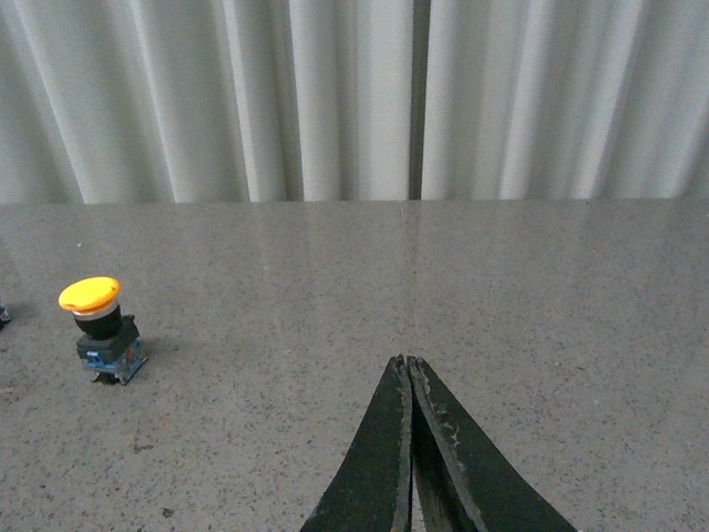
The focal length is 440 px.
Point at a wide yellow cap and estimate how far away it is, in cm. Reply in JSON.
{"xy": [92, 294], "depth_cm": 30.5}
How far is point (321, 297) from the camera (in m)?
0.433
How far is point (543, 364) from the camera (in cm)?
34.8
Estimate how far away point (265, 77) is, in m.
0.602
